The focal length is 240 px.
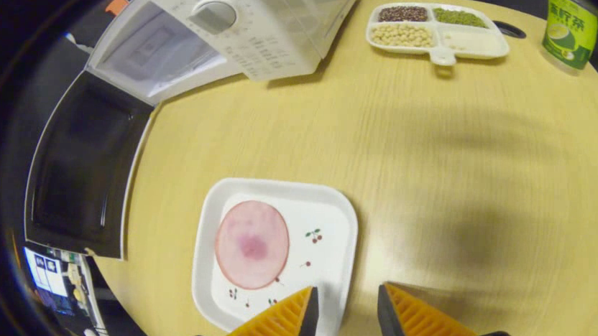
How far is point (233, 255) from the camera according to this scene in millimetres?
190

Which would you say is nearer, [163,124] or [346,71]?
[346,71]

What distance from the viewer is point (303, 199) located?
0.590 feet

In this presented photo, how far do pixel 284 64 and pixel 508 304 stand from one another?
0.303m

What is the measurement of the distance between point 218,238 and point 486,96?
298 mm

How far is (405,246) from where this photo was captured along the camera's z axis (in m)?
0.136

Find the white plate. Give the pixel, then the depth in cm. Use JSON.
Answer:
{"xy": [336, 224], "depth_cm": 16.2}

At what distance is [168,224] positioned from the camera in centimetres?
27.0

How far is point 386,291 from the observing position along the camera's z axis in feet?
0.358

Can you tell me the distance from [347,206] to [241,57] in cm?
19.4

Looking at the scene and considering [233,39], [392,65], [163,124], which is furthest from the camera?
[163,124]

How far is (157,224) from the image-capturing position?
0.285 m

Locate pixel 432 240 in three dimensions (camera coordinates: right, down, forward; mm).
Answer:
(89, 54, 129)

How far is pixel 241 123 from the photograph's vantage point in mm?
265

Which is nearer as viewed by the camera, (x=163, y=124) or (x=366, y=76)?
(x=366, y=76)

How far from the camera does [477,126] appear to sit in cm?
14.3

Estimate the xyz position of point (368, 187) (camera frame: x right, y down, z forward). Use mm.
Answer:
(52, 16, 166)
